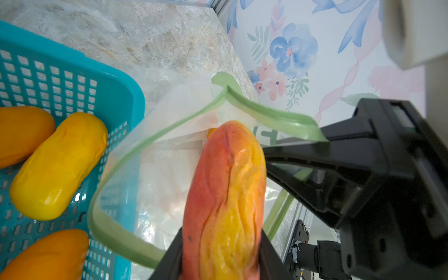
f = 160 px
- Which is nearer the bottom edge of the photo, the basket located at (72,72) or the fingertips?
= the fingertips
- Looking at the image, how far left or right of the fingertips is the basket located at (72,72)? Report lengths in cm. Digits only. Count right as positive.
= -15.9
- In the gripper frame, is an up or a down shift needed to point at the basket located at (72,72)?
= up
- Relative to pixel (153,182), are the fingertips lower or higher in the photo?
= lower
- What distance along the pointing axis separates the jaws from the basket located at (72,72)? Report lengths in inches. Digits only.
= 4.7
